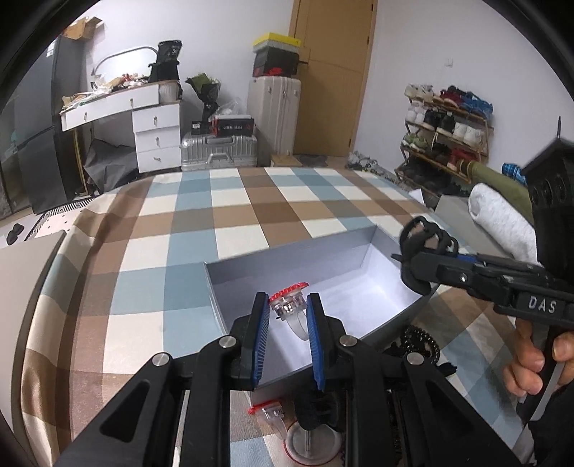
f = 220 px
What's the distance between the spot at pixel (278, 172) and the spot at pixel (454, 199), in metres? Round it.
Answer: 0.43
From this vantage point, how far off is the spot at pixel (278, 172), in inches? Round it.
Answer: 19
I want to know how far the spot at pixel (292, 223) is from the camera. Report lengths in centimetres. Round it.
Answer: 32
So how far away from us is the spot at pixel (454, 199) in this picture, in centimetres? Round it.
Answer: 41
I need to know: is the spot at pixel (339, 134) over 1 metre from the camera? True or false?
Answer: True
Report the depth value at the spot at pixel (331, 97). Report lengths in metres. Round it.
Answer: 1.79
